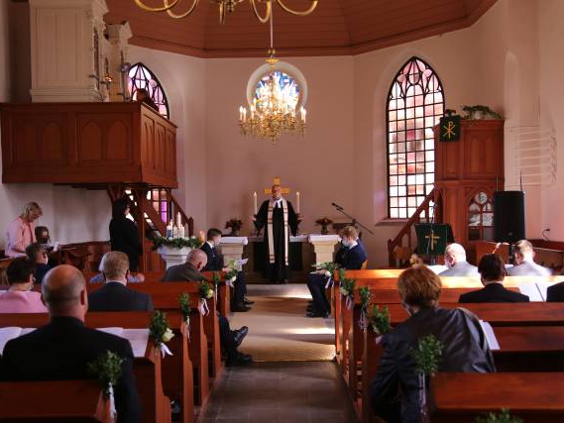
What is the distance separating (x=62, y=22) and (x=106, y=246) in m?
4.04

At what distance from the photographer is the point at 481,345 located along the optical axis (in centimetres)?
338

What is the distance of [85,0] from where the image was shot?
1116 cm

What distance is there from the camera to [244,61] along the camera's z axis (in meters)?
16.3

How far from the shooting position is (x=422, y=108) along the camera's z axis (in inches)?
615

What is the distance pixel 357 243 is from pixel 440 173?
3686 mm

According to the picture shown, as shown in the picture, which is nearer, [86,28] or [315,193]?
[86,28]

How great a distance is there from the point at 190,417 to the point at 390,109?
12.2 m

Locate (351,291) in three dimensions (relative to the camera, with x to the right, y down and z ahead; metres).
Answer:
(0.61, 0.71, 6.01)

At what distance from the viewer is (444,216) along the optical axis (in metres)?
12.5

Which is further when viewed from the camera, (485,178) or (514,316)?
(485,178)

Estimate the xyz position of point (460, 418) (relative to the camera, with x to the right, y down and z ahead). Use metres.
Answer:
(0.67, 0.78, 2.55)

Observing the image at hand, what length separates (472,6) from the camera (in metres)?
13.7

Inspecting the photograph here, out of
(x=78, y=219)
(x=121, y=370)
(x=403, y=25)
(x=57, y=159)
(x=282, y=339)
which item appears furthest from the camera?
(x=403, y=25)

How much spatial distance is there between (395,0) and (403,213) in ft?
15.8

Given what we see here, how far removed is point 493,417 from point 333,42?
586 inches

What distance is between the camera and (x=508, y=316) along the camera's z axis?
15.3ft

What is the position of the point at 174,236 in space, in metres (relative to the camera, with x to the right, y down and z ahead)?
(-1.74, 0.40, 11.07)

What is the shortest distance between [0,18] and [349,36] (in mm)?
8209

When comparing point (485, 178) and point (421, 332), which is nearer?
point (421, 332)

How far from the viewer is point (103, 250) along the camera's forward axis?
12485 millimetres

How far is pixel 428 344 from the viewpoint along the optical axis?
9.60 feet

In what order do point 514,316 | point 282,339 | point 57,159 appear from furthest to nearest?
point 57,159
point 282,339
point 514,316
